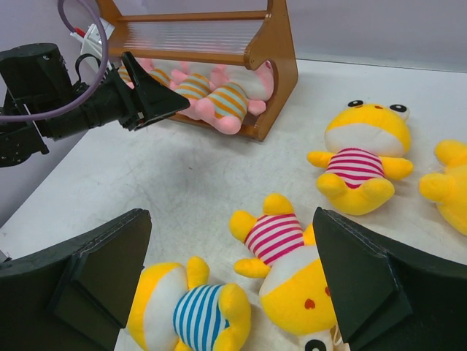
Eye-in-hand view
Suppose the toy stays put and the gripper edges right from the camera's view. Does the gap between them shrink?
A) no B) yes
=> B)
If the left and right halves of the photo were swapped, would the toy end up in the left half?
A) no B) yes
=> B)
